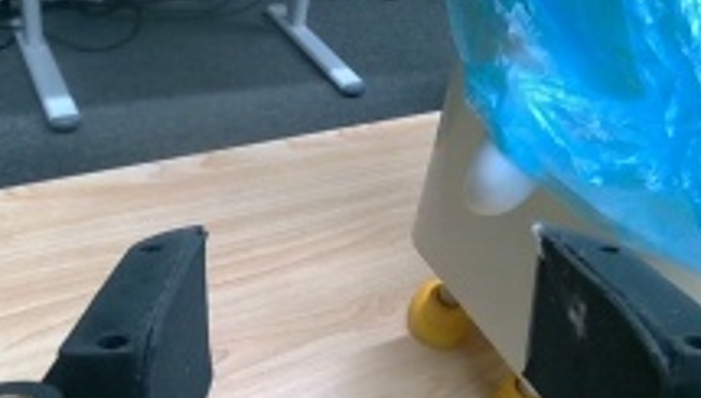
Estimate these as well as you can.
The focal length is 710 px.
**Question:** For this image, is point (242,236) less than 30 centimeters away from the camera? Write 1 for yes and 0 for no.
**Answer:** 0

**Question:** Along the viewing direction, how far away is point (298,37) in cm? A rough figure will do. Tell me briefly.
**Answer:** Estimated at 206 centimeters.

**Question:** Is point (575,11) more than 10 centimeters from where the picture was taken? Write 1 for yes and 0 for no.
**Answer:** 1

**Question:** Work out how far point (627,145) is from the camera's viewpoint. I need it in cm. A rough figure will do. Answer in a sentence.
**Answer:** That's 18 centimeters.

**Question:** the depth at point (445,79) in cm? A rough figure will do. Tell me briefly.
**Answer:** Around 210 centimeters.

